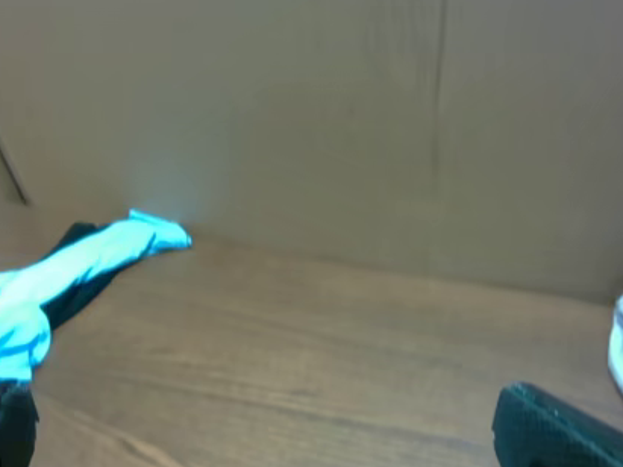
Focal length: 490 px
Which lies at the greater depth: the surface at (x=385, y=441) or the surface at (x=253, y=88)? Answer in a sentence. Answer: The surface at (x=253, y=88) is further away.
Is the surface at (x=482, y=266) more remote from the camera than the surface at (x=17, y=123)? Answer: no
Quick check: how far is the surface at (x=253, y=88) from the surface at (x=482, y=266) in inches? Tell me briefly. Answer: About 14.8 in, straight-line.
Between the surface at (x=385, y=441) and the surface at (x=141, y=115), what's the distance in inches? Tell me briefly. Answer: Around 22.4 in.
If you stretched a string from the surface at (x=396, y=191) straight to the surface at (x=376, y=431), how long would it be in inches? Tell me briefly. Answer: Roughly 11.8 in.
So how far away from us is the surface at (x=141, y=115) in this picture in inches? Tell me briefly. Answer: Looks like 29.0 in.
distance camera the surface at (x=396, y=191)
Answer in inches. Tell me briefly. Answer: Close to 25.4 in.
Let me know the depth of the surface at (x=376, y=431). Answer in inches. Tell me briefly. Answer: Estimated at 18.8 in.
